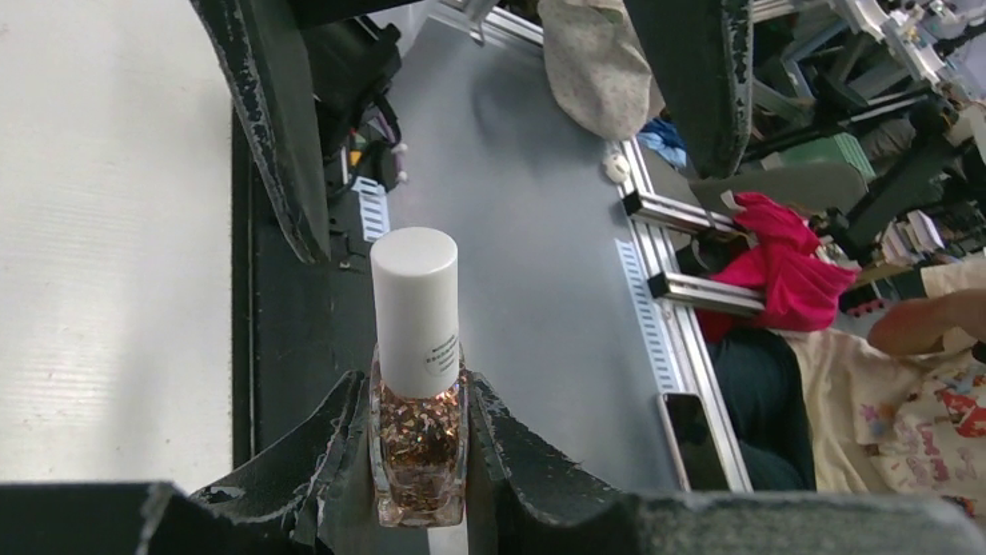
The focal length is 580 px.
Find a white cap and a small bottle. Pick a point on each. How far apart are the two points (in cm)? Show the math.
White cap: at (414, 255), depth ≈ 10.2 cm
Small bottle: at (418, 375), depth ≈ 11.4 cm
Gap in the image plane ≈ 2.2 cm
Depth gap = 11.4 − 10.2 = 1.2 cm
Total distance = √(gap in the image plane² + depth gap²) = √(2.2² + 1.2²) = 2.5 cm
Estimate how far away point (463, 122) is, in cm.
68.1
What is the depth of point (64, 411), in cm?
35.2
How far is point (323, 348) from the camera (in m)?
0.46
